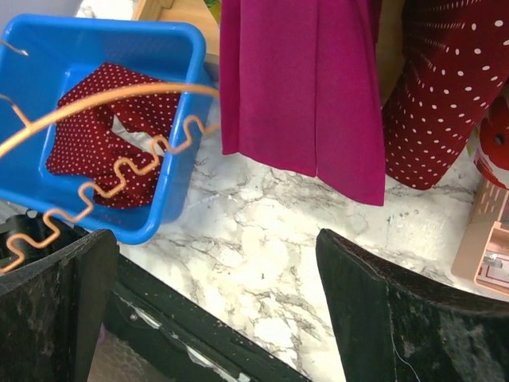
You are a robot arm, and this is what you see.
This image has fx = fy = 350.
| sideways alignment to the magenta garment at x=301, y=87 | 2.1 inches to the right |
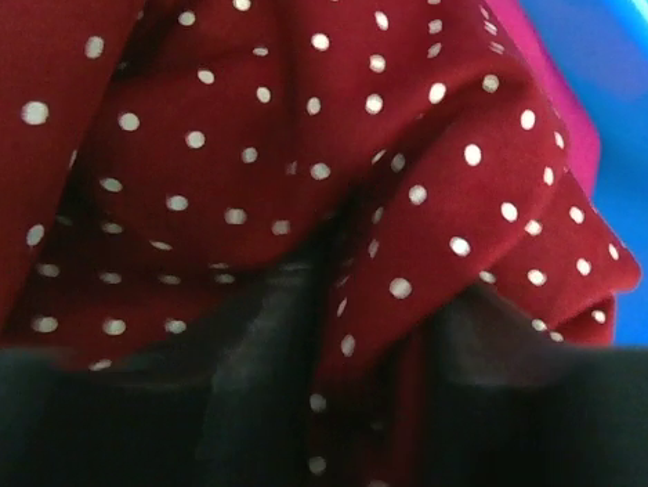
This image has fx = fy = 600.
| sideways alignment to the skirt at x=270, y=108 | 0.8 inches to the left |
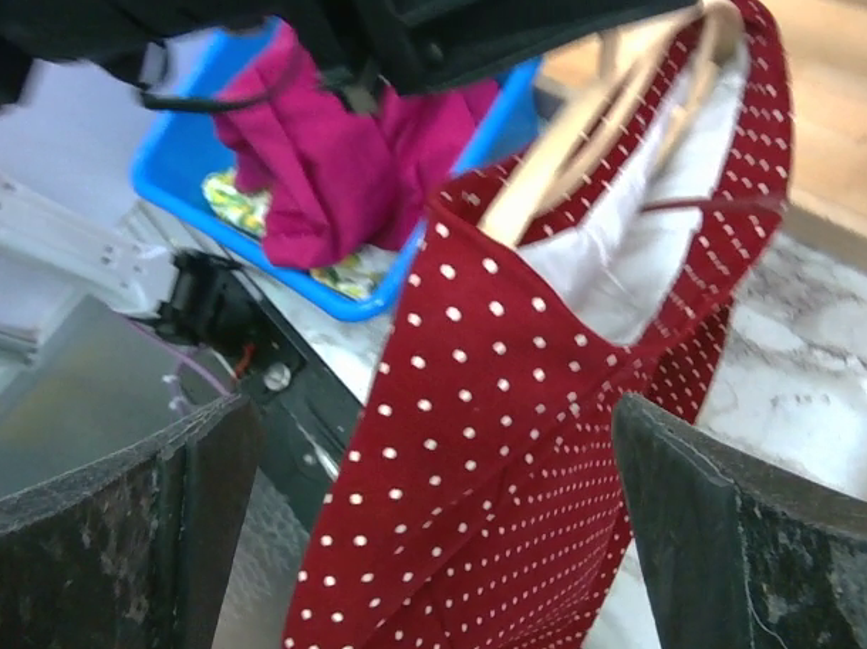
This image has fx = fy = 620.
| sideways alignment to the skirt at x=475, y=452 | 0.5 inches to the right |
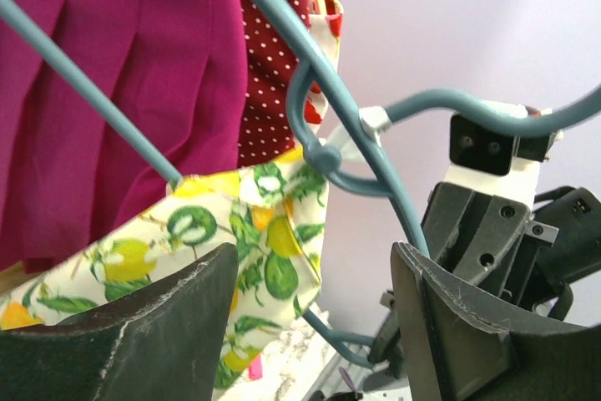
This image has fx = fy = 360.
| sideways alignment to the lemon-print cloth skirt at x=184, y=226 | 2.2 inches to the left |
